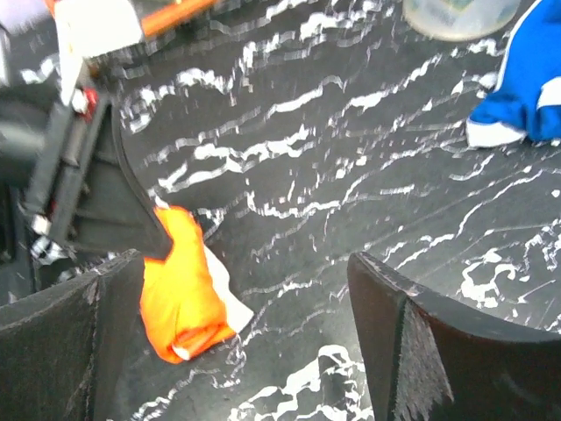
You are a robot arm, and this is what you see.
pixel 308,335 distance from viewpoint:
11 inches
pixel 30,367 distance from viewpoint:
3 inches
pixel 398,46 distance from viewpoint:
15 inches
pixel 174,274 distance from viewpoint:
10 inches
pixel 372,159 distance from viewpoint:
13 inches
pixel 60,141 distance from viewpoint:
9 inches
